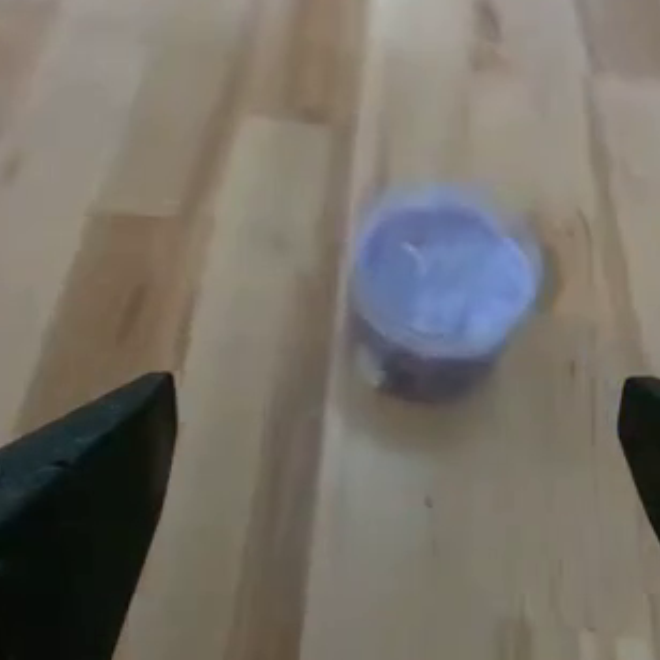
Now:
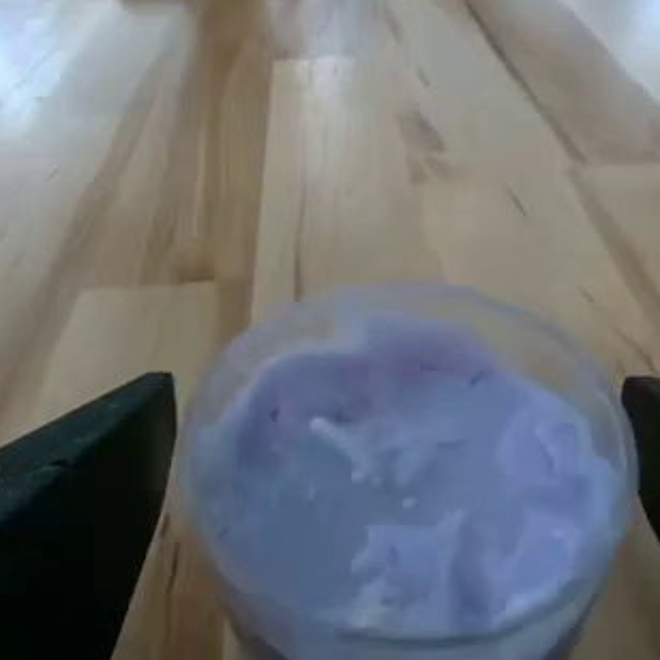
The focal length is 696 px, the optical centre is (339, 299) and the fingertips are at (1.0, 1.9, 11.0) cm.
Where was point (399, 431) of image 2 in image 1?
[441, 256]
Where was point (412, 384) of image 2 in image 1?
[453, 228]
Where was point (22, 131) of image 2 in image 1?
out of view
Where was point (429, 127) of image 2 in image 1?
[493, 16]
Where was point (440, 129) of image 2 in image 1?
[501, 20]
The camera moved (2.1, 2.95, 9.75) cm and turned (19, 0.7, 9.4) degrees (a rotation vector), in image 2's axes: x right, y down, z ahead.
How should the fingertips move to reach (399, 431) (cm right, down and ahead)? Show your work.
In image 1: (441, 256)
Lens distortion: small
With the camera's turn undone = (441, 256) rotated by (-19, -0.7, -9.4) degrees = (446, 474)
Shift in x = 446 - 399 = 47 px
Pixels from centre = 446 - 339 = 107 px
Depth = (focal length * move right - pixels from centre * move ahead) / shift = (696 * 2.1 - 107 * 9.75) / 47 = (1461.6 - 1043.25) / 47 = 418.35 / 47 = 8.9 cm
Right of the camera = (x - centre x) * depth / focal length = (399 - 339) * 8.9 / 696 = 0.8 cm
Down from the camera = (y - centre y) * depth / focal length = (431 - 299) * 8.9 / 696 = 1.7 cm
From the fingertips = (right, down, depth) - fingertips = (0.8, 1.7, 8.9) - (1.0, 1.9, 11.0) = (-0.2, -0.2, -2.1) cm
Is that point where the fingertips would close? yes
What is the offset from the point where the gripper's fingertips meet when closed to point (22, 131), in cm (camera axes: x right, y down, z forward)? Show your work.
In image 1: out of view, so can't triangulate
Estimated depth ~ 24.7 cm
Right of the camera = (x - centre x) * depth / focal length = (22 - 339) * 24.7 / 696 = -11.2 cm
Down from the camera = (y - centre y) * depth / focal length = (131 - 299) * 24.7 / 696 = -6.0 cm
From the fingertips = (right, down, depth) - fingertips = (-11.2, -6.0, 24.7) - (1.0, 1.9, 11.0) = (-12.2, -7.9, 13.7) cm
Is that point where the fingertips would close? no
